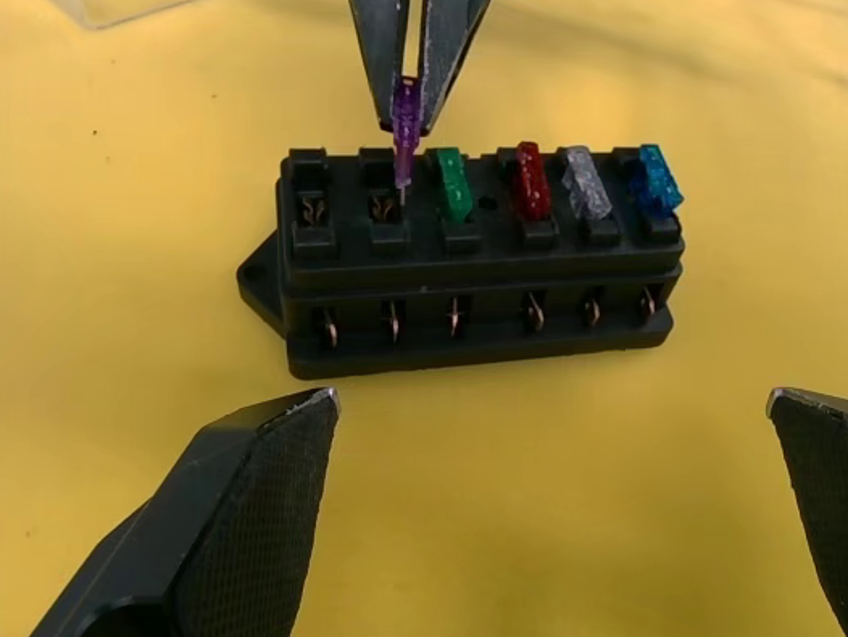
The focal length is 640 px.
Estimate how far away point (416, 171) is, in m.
0.15
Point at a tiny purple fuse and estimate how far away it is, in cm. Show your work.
Location: (408, 89)
Edges: (406, 76), (406, 186)
Size in pixels = 186 - 76 = 110 px
Physical size ≈ 2.3 cm
Depth = focal length · physical size / size in pixels = 640 · 2.3 / 110 = 13.4 cm
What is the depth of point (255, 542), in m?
0.07
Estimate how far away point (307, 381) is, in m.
0.15
